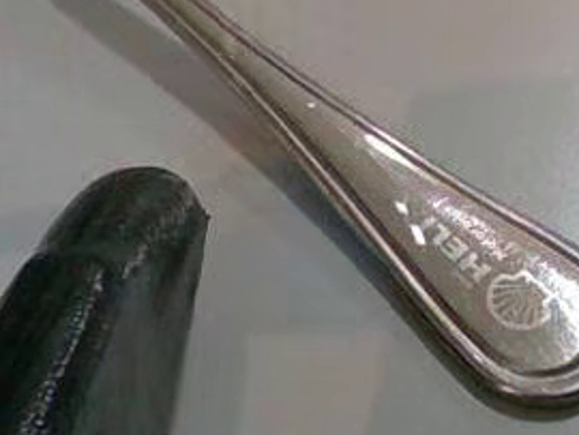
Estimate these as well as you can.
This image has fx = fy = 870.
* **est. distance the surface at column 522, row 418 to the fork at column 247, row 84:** 58 mm
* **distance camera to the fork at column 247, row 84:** 122 mm
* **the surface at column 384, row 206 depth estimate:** 108 mm
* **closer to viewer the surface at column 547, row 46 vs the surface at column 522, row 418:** the surface at column 522, row 418
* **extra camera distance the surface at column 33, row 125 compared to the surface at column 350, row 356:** 29 mm
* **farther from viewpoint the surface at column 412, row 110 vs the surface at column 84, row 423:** the surface at column 412, row 110
